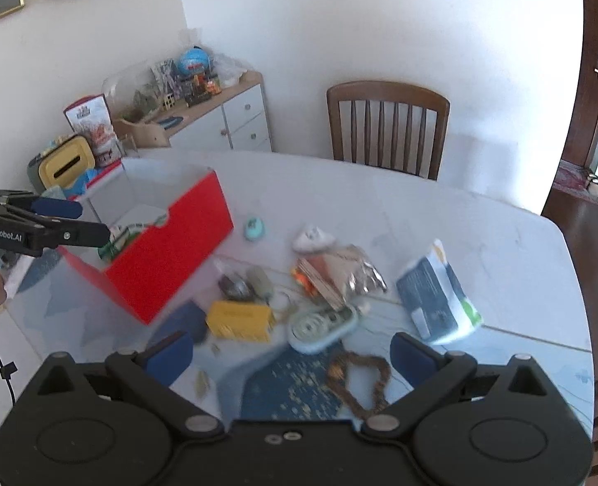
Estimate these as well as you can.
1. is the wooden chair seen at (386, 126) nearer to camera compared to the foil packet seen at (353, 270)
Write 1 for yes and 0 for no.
0
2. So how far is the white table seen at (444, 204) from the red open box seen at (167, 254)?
43.2 centimeters
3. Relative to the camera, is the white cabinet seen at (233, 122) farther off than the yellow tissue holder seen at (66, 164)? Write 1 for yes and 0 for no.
1
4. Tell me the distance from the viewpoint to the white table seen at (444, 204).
47.5 centimeters
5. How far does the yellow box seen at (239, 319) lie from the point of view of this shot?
31.9 centimeters
